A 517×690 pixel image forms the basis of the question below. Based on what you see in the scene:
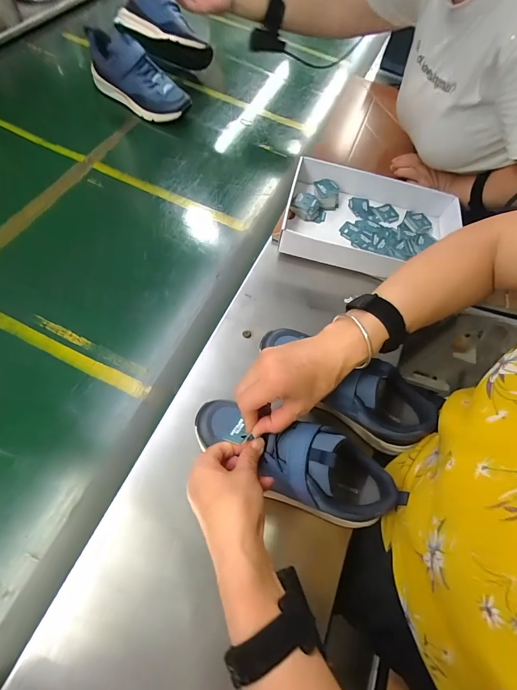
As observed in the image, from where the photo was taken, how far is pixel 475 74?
0.482 meters

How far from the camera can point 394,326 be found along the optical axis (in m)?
0.334

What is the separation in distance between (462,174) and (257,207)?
385 mm

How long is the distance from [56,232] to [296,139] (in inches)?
23.50

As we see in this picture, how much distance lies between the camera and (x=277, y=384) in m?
0.307

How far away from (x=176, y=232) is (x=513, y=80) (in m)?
0.529

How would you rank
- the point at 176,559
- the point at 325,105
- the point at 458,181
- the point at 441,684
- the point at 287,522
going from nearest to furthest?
the point at 441,684, the point at 176,559, the point at 287,522, the point at 458,181, the point at 325,105

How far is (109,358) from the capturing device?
47.1 cm

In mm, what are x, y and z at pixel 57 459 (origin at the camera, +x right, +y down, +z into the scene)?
(-247, 141, 407)

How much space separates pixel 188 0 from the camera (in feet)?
2.150

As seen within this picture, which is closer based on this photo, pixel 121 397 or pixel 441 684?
pixel 441 684

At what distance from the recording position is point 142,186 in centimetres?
62.8

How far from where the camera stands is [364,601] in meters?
0.359

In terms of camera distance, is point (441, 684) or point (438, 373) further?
point (438, 373)

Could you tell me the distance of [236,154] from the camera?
706mm

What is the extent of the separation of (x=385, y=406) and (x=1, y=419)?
0.486 m

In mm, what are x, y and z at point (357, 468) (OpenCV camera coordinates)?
(111, 139, 372)

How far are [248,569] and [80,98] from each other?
136.0cm

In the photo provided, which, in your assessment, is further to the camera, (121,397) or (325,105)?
(325,105)

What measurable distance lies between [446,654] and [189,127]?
0.921m

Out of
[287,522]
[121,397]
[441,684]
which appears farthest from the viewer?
[121,397]

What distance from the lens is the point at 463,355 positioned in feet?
3.429

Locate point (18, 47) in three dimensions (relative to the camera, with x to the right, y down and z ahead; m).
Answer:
(-0.692, -0.859, 0.957)
